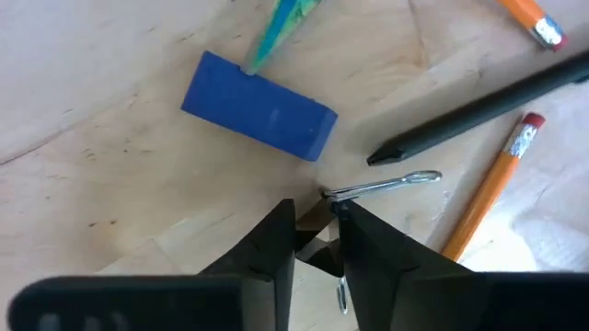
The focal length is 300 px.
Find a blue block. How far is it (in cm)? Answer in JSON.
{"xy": [234, 99], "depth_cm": 9.4}
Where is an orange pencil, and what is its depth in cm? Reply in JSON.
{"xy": [500, 175], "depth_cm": 12.9}
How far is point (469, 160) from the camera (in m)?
0.129
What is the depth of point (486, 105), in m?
0.118
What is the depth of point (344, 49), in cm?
10.5
